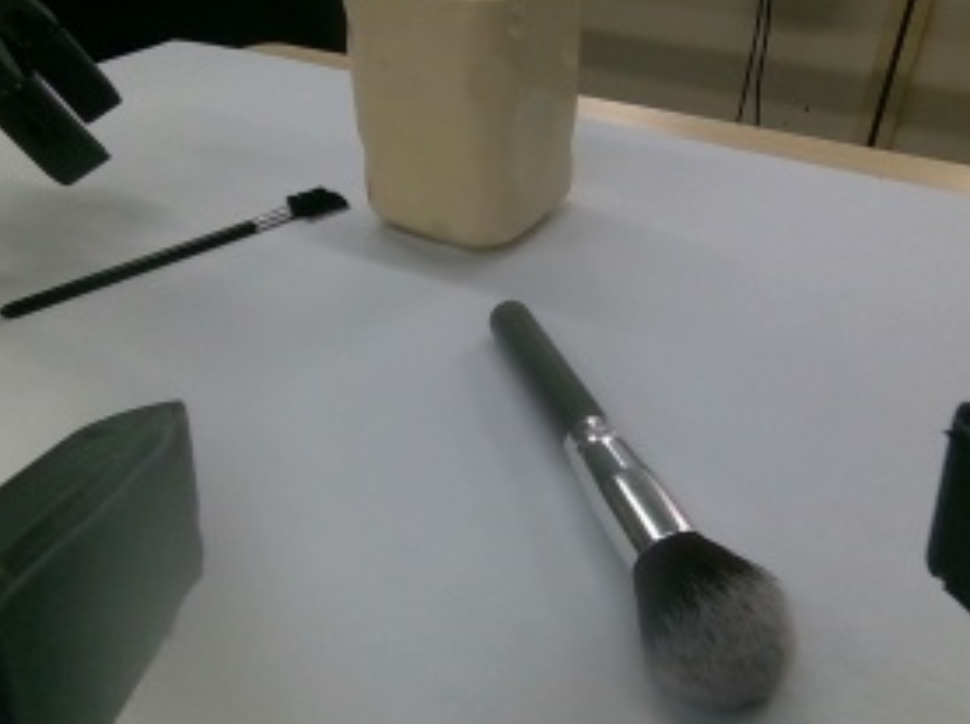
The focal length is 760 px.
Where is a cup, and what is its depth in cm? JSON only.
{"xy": [463, 22], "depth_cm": 28.0}
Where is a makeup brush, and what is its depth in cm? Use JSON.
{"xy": [712, 606], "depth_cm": 16.2}
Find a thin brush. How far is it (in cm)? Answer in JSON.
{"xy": [309, 204], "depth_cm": 38.3}
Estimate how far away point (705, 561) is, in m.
0.171
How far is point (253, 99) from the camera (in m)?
0.534
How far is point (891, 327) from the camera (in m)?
0.291
